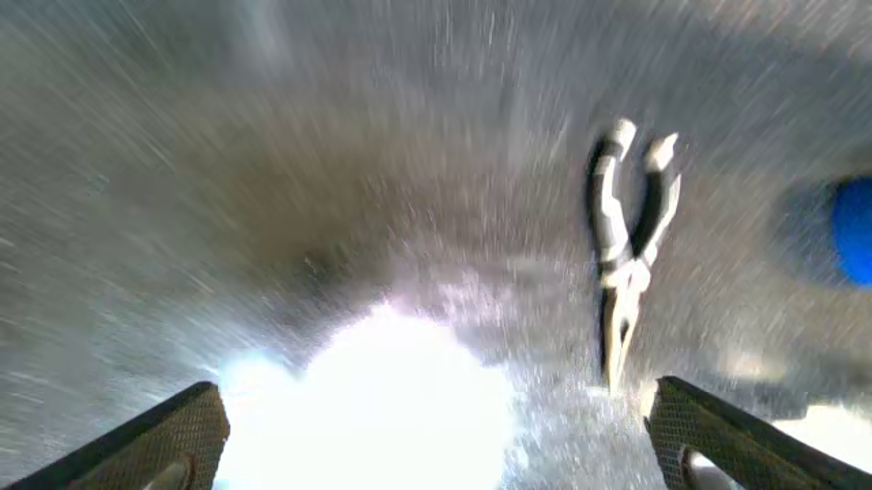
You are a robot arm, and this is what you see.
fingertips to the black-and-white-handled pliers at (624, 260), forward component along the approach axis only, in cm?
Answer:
18.9 cm
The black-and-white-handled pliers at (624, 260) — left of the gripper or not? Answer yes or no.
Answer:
no
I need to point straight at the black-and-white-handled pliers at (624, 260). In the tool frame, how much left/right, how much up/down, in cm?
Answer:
11.6 cm to the right / 6.2 cm down
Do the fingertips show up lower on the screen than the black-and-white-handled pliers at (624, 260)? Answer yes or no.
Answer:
yes
